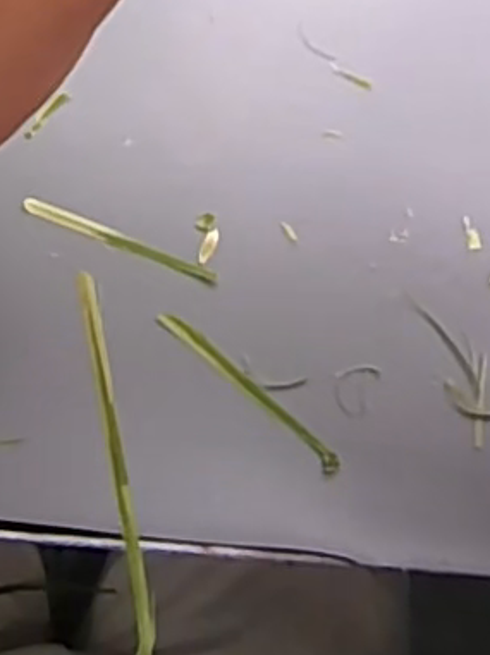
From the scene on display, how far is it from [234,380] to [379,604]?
330mm

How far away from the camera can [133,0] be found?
0.284m

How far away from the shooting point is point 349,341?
11.41 inches

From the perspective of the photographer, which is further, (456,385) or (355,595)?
(355,595)

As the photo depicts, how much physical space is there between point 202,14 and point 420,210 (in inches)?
3.35

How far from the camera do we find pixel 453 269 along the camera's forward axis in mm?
299

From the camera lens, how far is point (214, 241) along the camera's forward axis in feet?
0.927

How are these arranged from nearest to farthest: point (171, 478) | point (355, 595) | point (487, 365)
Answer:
point (171, 478)
point (487, 365)
point (355, 595)

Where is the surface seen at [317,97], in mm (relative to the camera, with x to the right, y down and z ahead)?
(20, -67, 295)

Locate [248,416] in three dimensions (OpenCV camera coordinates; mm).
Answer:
(1, 25, 278)

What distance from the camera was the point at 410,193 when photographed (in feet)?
0.977

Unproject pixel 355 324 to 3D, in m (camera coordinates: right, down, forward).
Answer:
(0.031, -0.001, 0.291)

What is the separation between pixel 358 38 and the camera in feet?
0.983

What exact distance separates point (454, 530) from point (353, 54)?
0.140 meters

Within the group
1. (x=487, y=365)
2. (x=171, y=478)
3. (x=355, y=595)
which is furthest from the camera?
(x=355, y=595)

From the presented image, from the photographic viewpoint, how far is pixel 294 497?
0.275 metres

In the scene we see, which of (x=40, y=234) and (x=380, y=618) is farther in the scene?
(x=380, y=618)

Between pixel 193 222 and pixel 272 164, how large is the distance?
0.096 feet

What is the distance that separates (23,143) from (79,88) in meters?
0.023

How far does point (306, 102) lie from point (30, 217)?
0.289ft

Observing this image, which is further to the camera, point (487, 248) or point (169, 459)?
point (487, 248)

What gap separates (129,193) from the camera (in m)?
0.278

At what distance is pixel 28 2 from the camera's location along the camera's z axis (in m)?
0.142
